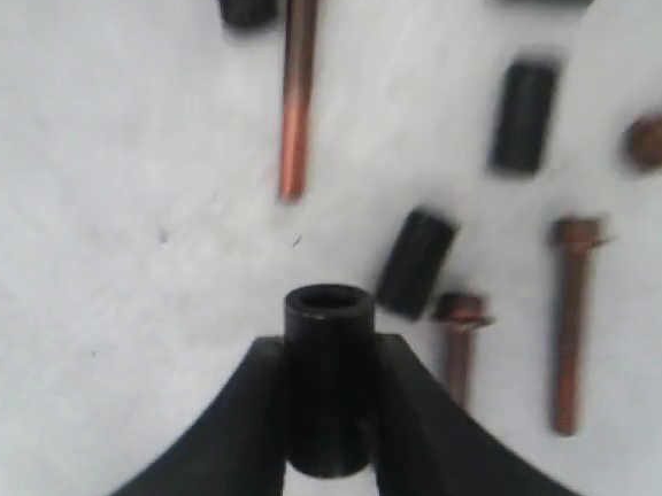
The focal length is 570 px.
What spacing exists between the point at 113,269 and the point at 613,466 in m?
0.216

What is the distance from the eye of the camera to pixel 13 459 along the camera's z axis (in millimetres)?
196

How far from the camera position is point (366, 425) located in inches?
4.29

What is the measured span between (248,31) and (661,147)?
0.575 ft

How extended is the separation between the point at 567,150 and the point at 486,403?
112 mm

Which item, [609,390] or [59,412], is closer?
[59,412]

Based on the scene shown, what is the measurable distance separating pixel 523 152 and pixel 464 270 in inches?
2.06

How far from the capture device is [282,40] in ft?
0.718

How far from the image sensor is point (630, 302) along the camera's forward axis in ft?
0.821

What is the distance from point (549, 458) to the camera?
23.8 centimetres

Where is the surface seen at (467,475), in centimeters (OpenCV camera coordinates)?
(1.6, 2.7, 7.0)

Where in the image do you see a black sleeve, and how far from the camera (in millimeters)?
[328, 396], 105 millimeters

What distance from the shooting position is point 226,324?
0.214 meters

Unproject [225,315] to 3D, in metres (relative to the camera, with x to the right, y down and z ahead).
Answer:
(-0.039, 0.025, 0.214)

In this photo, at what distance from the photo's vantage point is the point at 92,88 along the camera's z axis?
8.06 inches

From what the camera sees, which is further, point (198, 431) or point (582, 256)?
point (582, 256)

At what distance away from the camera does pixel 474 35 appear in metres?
0.235

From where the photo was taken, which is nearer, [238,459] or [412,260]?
[238,459]
